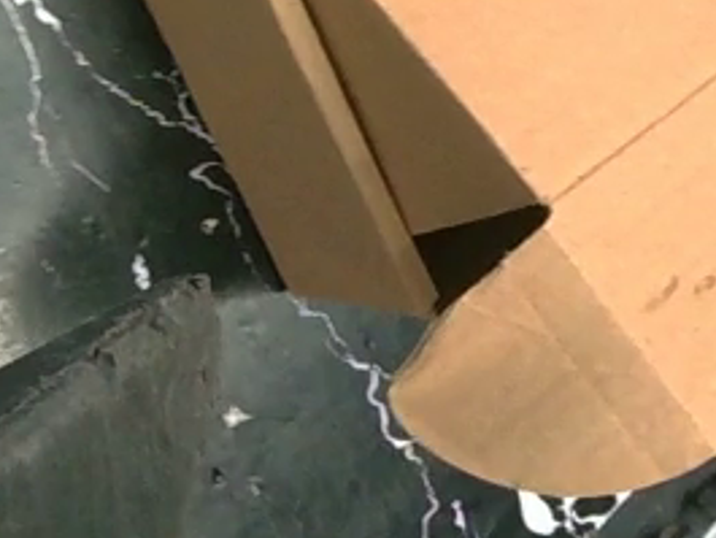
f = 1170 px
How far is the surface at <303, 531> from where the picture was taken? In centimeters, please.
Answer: 28.3 cm
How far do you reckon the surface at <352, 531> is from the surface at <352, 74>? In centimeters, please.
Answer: 12.5 cm
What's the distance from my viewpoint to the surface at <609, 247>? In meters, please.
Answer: 0.192 m
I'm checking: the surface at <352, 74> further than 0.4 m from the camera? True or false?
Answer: false
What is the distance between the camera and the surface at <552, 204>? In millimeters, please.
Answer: 190 mm
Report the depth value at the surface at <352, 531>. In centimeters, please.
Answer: 29.1 cm
